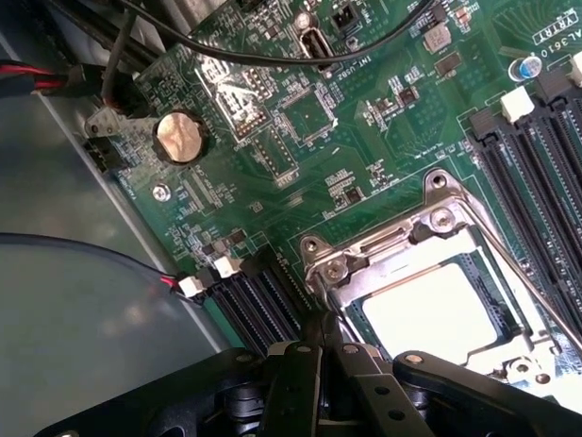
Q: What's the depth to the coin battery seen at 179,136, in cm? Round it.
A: Roughly 15 cm from the viewpoint.
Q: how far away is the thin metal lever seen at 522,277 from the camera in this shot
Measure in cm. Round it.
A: 14 cm, roughly.
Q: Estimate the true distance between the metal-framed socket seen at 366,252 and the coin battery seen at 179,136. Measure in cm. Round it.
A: Estimated: 9 cm.
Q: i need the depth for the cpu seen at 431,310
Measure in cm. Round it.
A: Its depth is about 15 cm.
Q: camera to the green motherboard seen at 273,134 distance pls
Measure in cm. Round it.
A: 15 cm from the camera.
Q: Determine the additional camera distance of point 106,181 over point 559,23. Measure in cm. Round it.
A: 5 cm more distance.
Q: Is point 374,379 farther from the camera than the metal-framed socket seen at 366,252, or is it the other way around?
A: That's the metal-framed socket seen at 366,252.
